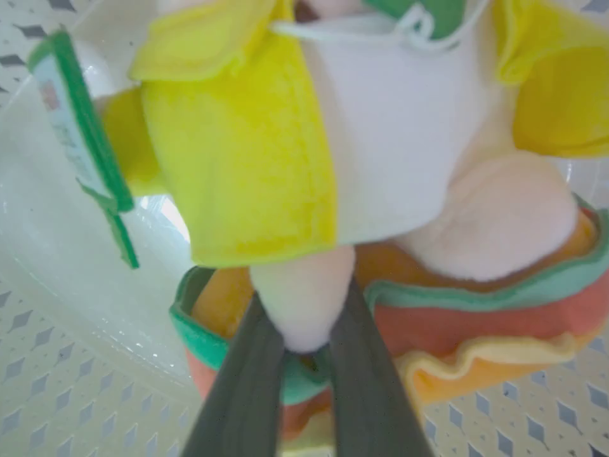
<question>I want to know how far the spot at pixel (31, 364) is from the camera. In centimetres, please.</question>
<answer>13.7 centimetres</answer>
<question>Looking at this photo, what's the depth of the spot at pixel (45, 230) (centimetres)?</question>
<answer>15.4 centimetres</answer>
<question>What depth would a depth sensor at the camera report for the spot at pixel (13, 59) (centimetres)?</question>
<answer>10.7 centimetres</answer>
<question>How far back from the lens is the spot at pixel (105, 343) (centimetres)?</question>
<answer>16.9 centimetres</answer>
